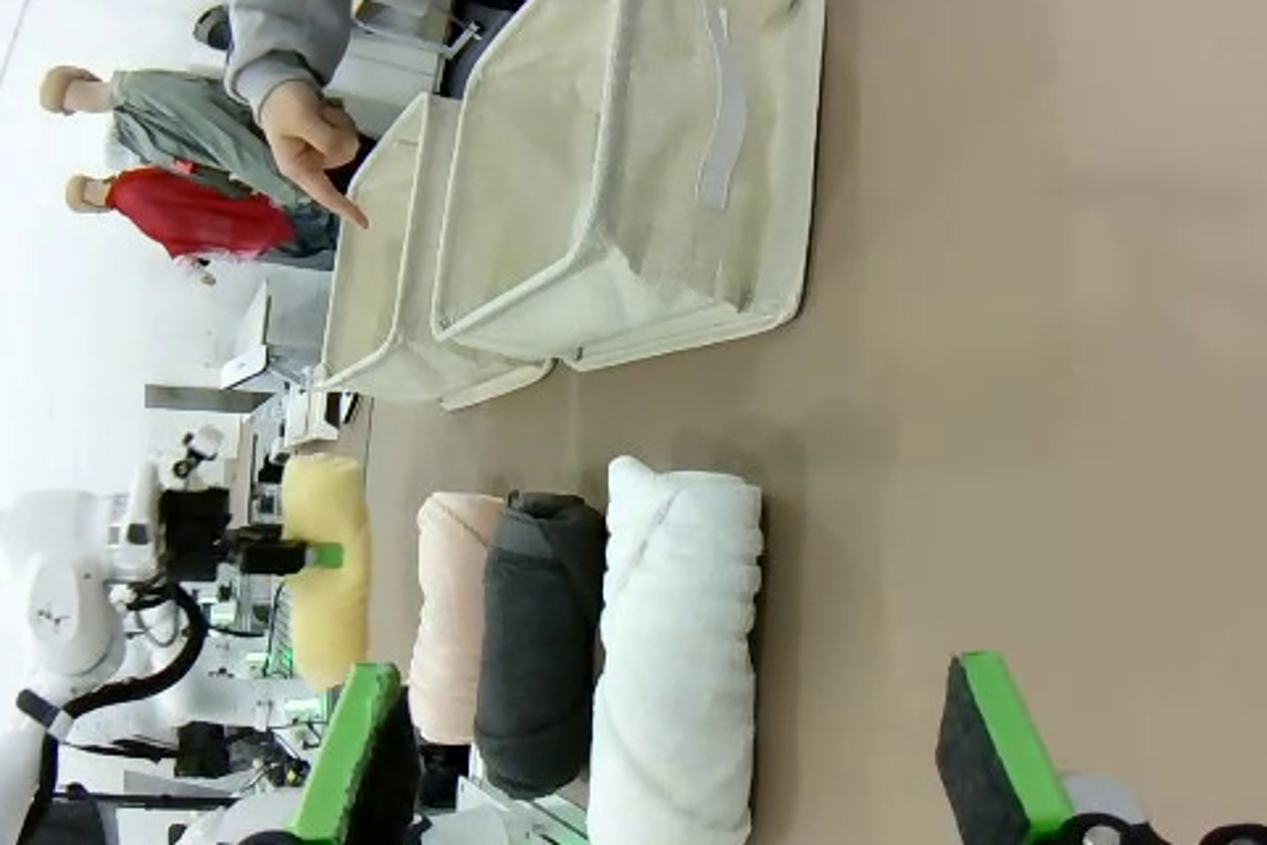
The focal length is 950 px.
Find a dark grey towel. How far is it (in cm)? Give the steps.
Pixel: (543, 577)
Edge pixels: (529, 797), (549, 495)
Span in the image = sqrt((549 - 529)**2 + (797 - 495)**2) = 303 px
Physical span ~ 21.0 cm
Distance = focal length * physical span / span in the image = 950 * 21.0 / 303 = 65.8 cm
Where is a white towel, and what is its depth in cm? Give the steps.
Pixel: (678, 688)
Edge pixels: (606, 665), (751, 673)
Span in the image = sqrt((751 - 606)**2 + (673 - 665)**2) = 145 px
Physical span ~ 7.4 cm
Distance = focal length * physical span / span in the image = 950 * 7.4 / 145 = 48.5 cm
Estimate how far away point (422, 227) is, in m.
0.698
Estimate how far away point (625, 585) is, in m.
0.486
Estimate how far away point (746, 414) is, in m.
0.542
